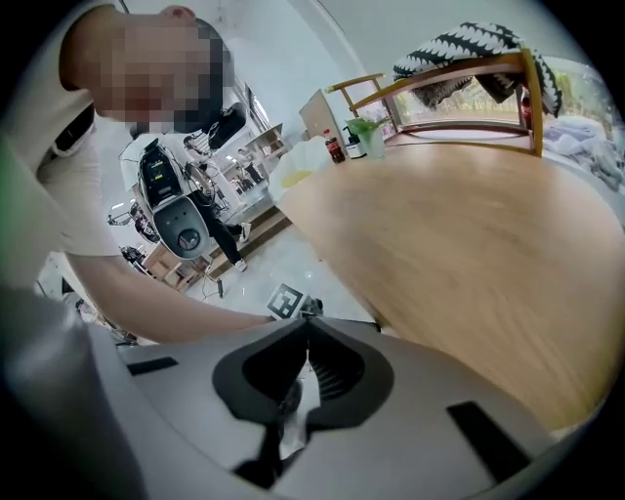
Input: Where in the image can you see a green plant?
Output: <362, 129>
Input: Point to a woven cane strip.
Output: No woven cane strip visible
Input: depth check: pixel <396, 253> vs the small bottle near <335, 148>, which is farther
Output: The small bottle near <335, 148>
